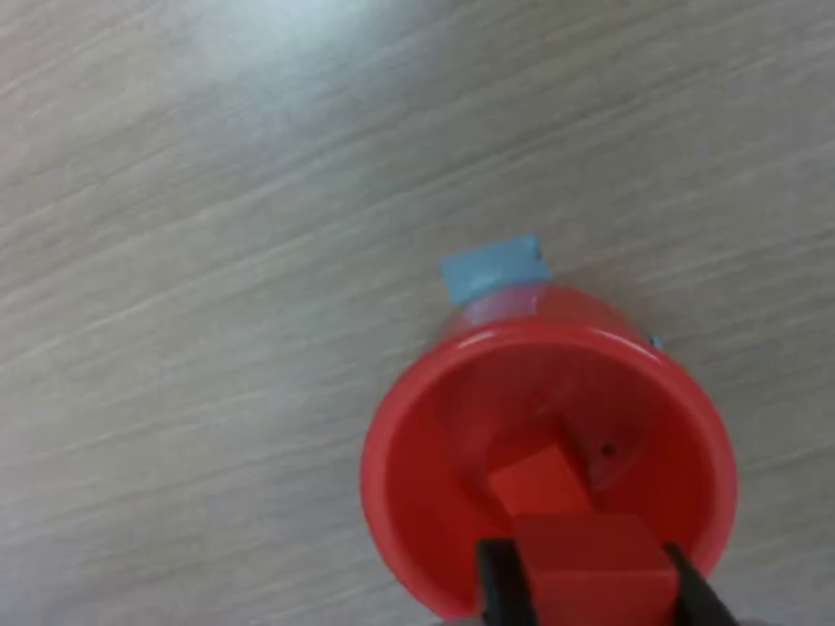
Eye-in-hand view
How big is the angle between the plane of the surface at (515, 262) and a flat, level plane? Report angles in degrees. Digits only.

1

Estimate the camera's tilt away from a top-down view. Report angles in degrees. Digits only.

18

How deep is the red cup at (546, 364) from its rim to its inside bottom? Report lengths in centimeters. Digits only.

7.3

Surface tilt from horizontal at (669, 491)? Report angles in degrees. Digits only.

89

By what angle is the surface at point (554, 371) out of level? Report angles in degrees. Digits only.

5

